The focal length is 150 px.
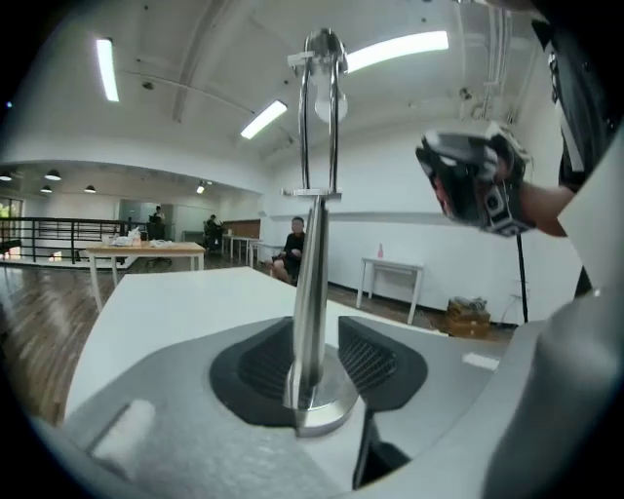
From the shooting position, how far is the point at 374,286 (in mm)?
2394

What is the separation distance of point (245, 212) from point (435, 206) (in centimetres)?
547.8

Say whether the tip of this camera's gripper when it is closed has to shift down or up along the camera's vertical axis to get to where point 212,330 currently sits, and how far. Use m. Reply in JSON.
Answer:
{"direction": "down", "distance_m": 0.133}

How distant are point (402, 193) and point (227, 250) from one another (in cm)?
611.7

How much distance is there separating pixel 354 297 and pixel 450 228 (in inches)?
74.47

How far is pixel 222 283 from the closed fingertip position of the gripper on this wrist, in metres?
0.572

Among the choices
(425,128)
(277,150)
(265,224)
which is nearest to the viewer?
(425,128)

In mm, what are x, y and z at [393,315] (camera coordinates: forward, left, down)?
(1788, -1100, 997)

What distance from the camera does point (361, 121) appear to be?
213.2 centimetres

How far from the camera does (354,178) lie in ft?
8.330

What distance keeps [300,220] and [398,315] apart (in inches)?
77.08

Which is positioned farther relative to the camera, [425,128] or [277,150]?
[277,150]

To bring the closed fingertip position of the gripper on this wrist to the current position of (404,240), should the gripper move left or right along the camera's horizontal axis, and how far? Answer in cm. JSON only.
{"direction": "right", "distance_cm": 140.8}

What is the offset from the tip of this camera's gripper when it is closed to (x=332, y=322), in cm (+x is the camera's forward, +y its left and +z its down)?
(23.9, -3.9, 14.7)

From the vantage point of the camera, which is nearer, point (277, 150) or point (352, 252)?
point (352, 252)

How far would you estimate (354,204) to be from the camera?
8.425 ft

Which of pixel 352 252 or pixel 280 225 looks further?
pixel 280 225

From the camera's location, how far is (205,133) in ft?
8.365

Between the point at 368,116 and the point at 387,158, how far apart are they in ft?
2.739

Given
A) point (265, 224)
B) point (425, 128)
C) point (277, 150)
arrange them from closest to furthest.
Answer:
point (425, 128)
point (277, 150)
point (265, 224)

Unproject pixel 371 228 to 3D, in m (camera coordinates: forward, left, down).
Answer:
(2.452, -1.001, -0.273)

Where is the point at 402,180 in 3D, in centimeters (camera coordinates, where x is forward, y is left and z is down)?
(201.6, -138.5, -100.4)

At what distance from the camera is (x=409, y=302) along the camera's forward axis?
6.644 ft

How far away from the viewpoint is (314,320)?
0.431 feet

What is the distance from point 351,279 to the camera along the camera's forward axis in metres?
2.688

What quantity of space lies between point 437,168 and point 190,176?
13.762ft

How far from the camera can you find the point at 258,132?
2823mm
